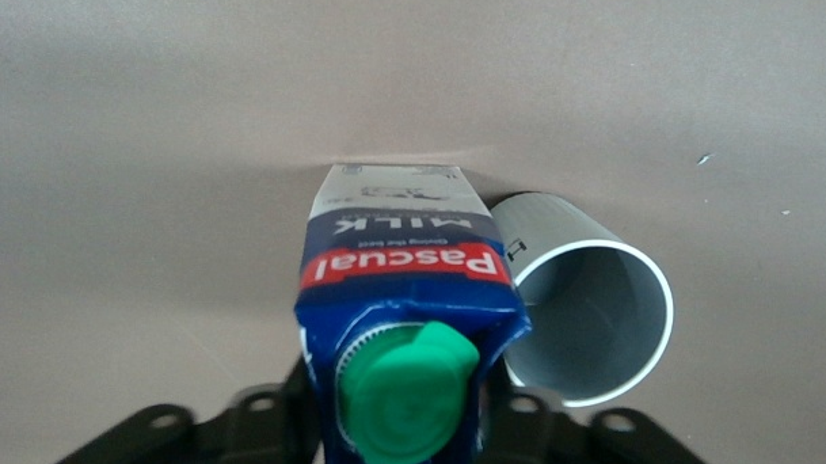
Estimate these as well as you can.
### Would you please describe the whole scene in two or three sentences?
A blue and white Pascual milk carton with a green cap sits between the black fingers of a gripper. Beside it is a grey, hollow cylinder with an open end facing the camera. Both are on a plain, brownish-grey surface with a few tiny specks on it.

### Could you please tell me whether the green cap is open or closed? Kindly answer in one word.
Closed

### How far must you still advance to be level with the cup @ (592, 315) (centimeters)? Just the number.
13.0

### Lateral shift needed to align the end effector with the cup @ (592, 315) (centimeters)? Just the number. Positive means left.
-9.7

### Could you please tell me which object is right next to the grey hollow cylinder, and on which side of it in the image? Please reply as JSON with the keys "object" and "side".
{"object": "milk carton", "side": "left"}

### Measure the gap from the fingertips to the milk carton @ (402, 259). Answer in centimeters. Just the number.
4.8

